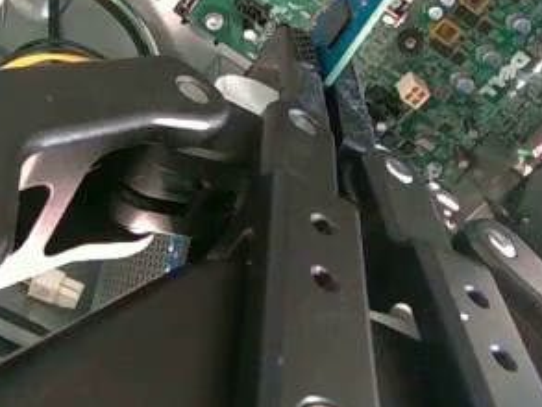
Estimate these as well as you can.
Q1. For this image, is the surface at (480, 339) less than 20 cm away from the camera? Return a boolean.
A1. true

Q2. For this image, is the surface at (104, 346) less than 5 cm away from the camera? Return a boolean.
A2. false

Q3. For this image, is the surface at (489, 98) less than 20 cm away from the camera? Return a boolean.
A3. false

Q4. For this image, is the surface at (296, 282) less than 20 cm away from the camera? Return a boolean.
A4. true

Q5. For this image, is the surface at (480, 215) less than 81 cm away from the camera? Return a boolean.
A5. true

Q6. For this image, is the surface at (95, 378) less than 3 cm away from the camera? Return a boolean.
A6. false

